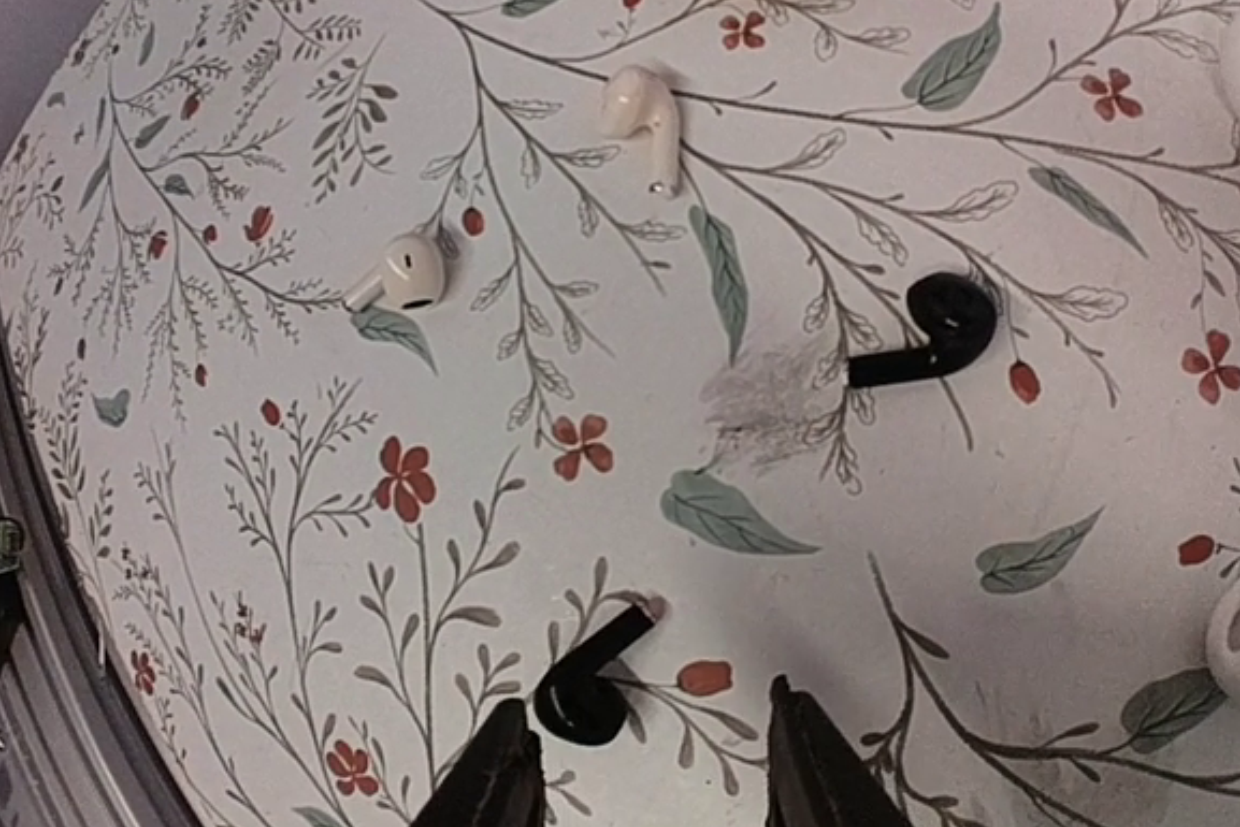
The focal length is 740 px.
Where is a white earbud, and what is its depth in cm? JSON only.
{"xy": [637, 99], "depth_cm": 15.3}
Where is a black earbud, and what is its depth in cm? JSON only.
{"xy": [957, 314], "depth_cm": 12.3}
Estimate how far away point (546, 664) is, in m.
0.14
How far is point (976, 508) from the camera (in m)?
0.13
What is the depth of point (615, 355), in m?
0.15
